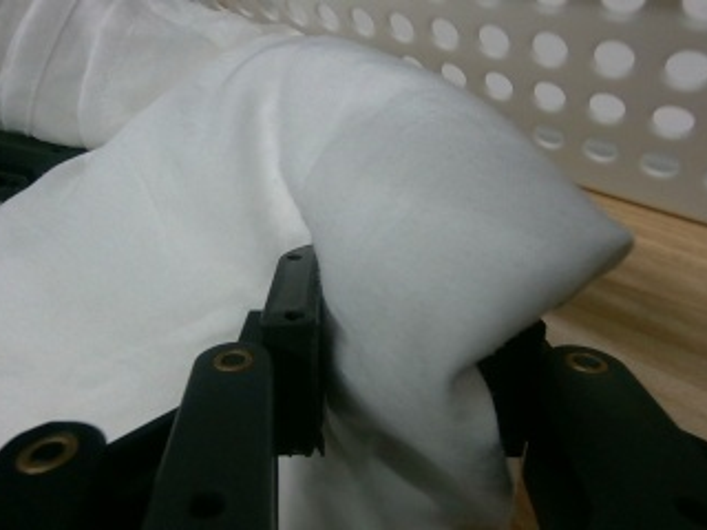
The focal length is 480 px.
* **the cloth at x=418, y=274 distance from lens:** 2.9 in
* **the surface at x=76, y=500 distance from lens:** 1.9 in
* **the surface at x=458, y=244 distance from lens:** 2.8 in
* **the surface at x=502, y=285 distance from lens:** 2.7 in
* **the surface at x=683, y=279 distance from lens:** 5.3 in
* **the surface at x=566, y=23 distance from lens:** 4.4 in
